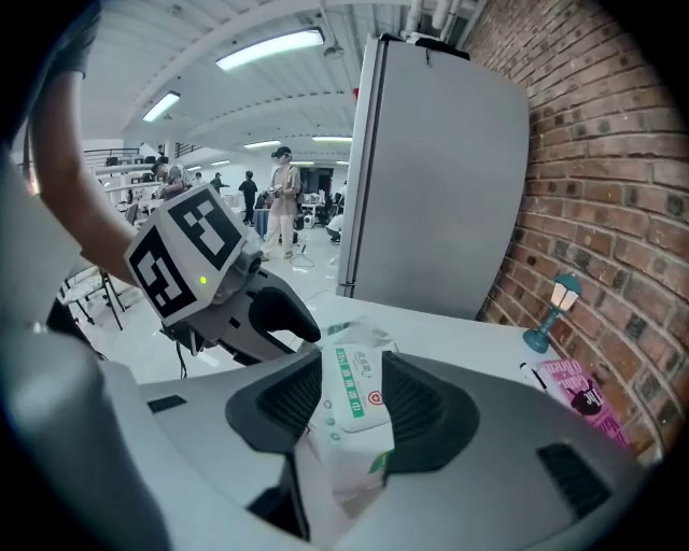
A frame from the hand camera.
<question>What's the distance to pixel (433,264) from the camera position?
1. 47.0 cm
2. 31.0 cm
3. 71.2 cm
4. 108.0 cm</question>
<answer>1</answer>
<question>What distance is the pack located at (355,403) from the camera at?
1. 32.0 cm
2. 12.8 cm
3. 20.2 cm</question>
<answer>2</answer>
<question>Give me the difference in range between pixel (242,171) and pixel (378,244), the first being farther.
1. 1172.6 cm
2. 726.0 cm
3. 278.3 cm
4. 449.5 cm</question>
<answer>3</answer>
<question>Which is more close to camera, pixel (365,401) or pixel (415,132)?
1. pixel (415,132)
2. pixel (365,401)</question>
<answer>2</answer>
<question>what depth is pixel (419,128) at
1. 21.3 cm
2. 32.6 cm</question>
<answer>2</answer>
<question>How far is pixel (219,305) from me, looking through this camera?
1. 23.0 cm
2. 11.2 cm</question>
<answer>2</answer>
